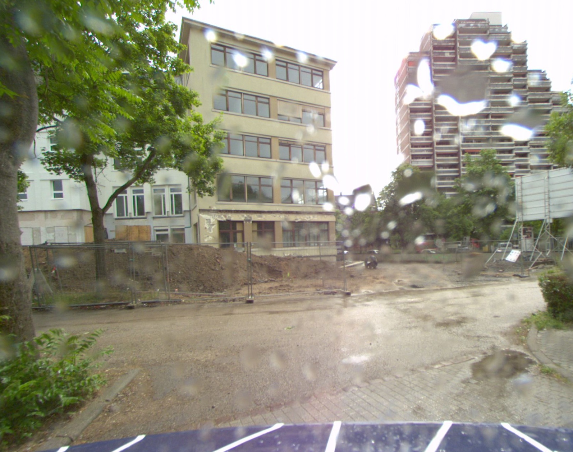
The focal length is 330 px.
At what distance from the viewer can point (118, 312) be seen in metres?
10.7

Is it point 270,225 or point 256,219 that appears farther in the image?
point 270,225

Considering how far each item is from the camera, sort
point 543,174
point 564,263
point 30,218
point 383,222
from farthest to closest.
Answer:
point 383,222 > point 30,218 > point 543,174 > point 564,263

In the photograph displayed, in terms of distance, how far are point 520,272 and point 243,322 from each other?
14.6 metres

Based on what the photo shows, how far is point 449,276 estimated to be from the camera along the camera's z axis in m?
16.3

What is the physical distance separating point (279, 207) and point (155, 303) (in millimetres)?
21157

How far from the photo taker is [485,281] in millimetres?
13118

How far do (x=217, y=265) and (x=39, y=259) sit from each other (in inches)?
353

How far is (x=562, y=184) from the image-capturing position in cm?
2074

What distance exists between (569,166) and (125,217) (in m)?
37.0

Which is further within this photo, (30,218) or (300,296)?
(30,218)

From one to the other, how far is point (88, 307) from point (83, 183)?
13.7ft

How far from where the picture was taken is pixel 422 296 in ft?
33.8

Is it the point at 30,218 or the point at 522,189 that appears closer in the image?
the point at 522,189

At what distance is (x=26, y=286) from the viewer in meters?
13.9

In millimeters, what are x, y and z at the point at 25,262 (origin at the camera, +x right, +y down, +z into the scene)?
(-12777, 1977, 18532)

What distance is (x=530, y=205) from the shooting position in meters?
22.7

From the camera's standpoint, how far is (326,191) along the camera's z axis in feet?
117

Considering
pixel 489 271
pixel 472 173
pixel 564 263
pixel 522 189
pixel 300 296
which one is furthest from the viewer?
pixel 472 173

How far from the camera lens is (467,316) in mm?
6689

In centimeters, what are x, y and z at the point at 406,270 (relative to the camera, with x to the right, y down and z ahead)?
(848, 311, 2179)

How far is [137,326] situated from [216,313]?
2.12 meters

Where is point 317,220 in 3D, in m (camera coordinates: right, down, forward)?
(3.32, -0.54, 33.25)
